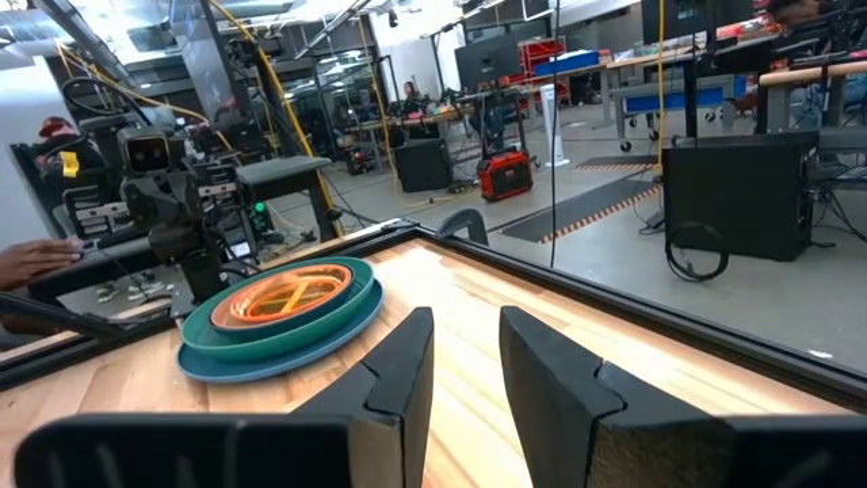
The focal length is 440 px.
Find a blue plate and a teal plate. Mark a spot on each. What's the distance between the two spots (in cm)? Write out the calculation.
Blue plate: at (209, 370), depth ≈ 46.7 cm
Teal plate: at (226, 347), depth ≈ 45.9 cm
Offset in the image plane ≈ 3.5 cm
Depth offset = 46.7 - 45.9 = 0.8 cm
Total distance = √(offset in the image plane² + depth offset²) = √(3.5² + 0.8²) = 3.6 cm
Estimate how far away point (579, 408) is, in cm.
6.5
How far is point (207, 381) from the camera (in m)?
0.456
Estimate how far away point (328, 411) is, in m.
0.059
